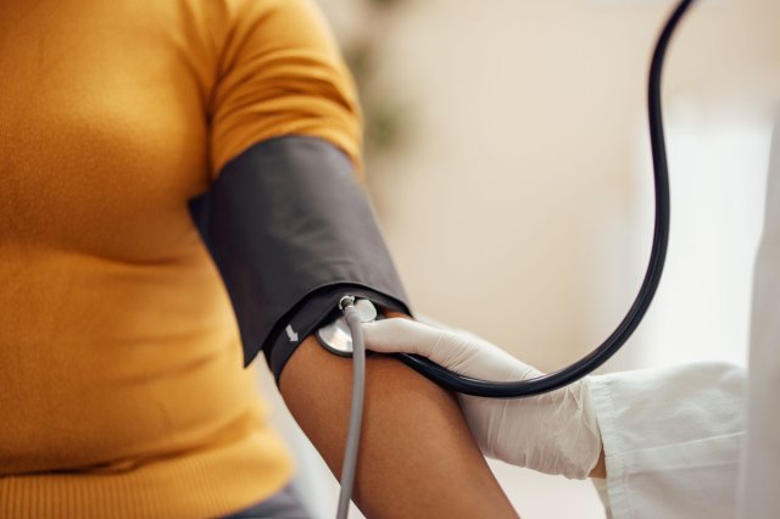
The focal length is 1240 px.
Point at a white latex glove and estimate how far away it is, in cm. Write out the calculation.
Position in the image: (500, 418)
Endpoints: (380, 321), (595, 462)
Span in the image = √((595 − 380)² + (462 − 321)²) = 257 px
True span ≈ 18.0 cm
Distance from the camera = focal length × true span ÷ span in the image = 1240 × 18.0 ÷ 257 = 86.8 cm
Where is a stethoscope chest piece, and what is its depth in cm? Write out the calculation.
Position in the image: (341, 329)
Endpoints: (324, 347), (373, 305)
Span in the image = √((373 − 324)² + (347 − 305)²) = 65 px
True span ≈ 4.7 cm
Distance from the camera = focal length × true span ÷ span in the image = 1240 × 4.7 ÷ 65 = 89.7 cm
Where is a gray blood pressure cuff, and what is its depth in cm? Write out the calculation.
Position in the image: (294, 243)
Endpoints: (269, 140), (311, 330)
Span in the image = √((311 − 269)² + (330 − 140)²) = 195 px
True span ≈ 14.9 cm
Distance from the camera = focal length × true span ÷ span in the image = 1240 × 14.9 ÷ 195 = 94.7 cm
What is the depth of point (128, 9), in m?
1.00
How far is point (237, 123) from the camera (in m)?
0.99
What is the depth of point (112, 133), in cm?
94.5
